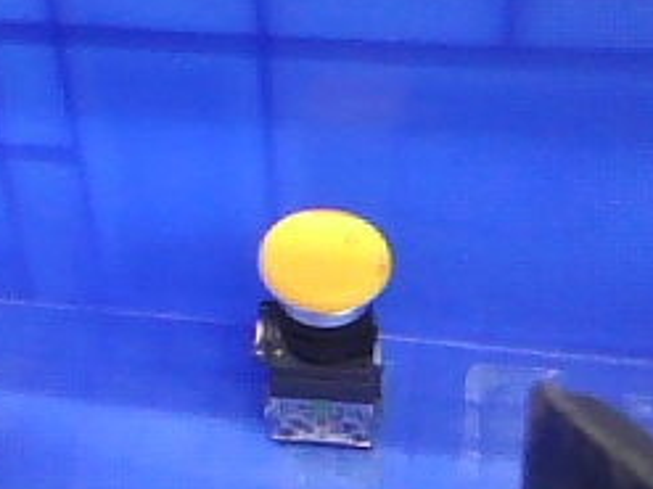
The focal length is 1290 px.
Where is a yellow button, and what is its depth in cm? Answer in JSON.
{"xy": [326, 260], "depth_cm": 36.3}
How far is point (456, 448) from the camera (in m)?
0.397
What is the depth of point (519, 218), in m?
0.383
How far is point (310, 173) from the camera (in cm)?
39.0
